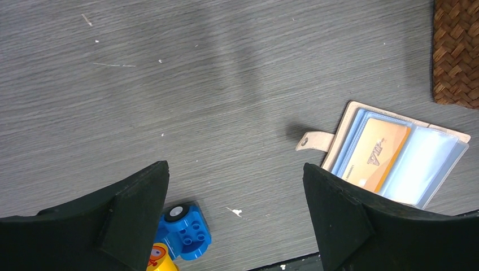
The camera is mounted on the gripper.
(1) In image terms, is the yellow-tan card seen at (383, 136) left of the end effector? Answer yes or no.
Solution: no
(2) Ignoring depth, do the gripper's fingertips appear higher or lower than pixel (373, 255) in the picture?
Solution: higher
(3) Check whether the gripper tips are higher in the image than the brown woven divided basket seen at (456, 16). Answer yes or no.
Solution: no
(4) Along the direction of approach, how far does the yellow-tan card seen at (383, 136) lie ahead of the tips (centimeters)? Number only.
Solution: 8.8
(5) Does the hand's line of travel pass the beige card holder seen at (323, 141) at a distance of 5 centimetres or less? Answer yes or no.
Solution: no
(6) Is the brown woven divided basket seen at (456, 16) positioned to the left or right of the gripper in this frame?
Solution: right
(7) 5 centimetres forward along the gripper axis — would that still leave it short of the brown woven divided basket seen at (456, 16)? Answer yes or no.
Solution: yes
